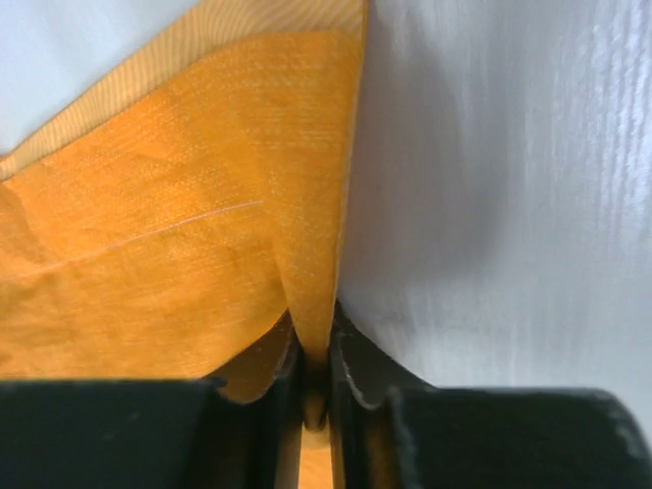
Pixel (43, 291) is at a depth of 20.5 cm.
The segment joining pixel (43, 291) and pixel (231, 146) has a length of 15.3 cm.
Pixel (200, 369) appears at a camera distance of 17.1 cm.
The distance from the camera to pixel (231, 146) comes out to 12.4 cm.
The camera sees pixel (556, 333) at a depth of 11.8 cm.
